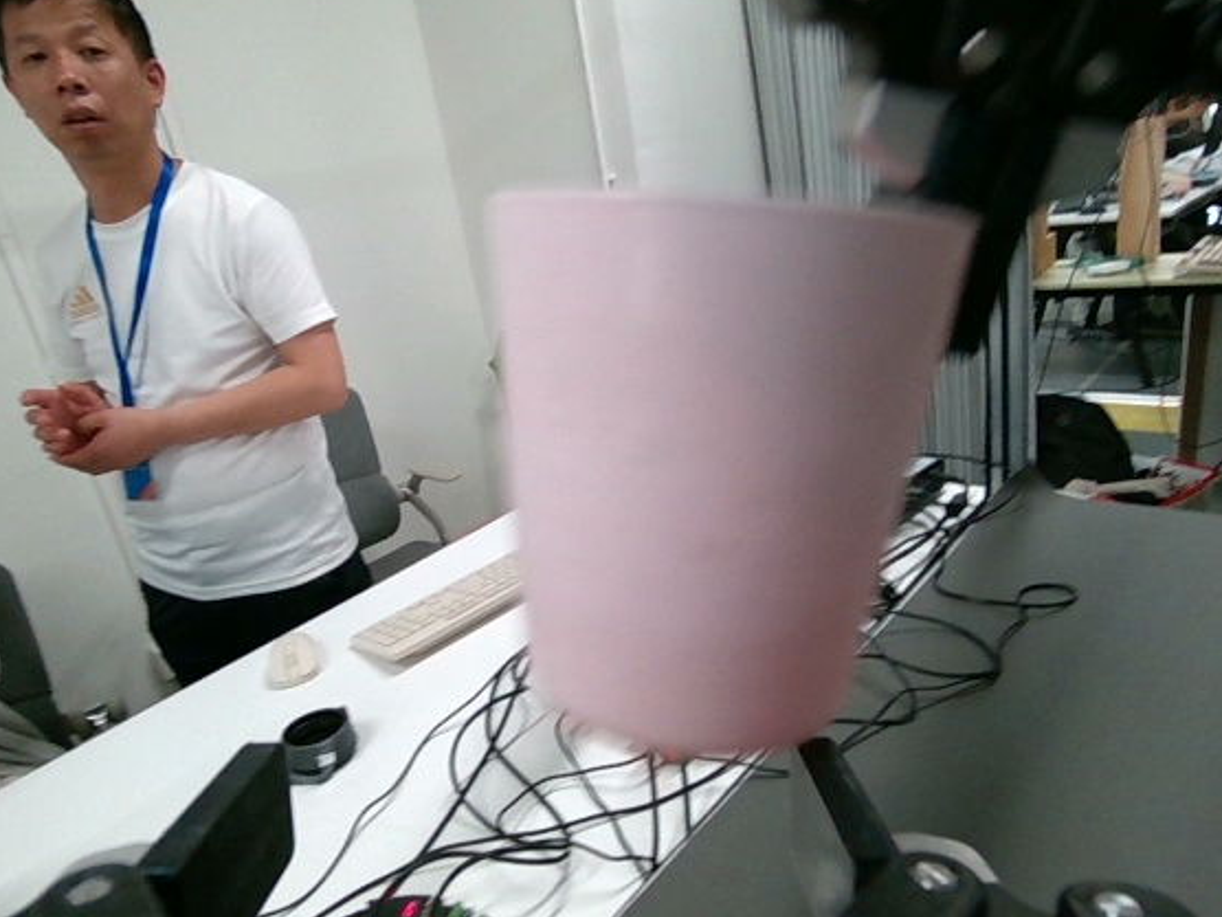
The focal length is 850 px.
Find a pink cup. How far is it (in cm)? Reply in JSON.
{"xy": [724, 361], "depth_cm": 11.8}
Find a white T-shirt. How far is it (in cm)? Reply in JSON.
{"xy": [245, 517], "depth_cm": 120.9}
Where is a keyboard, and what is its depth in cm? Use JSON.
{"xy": [453, 610], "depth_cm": 113.6}
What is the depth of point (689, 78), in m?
2.259
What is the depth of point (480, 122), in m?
2.442
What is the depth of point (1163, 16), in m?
0.170
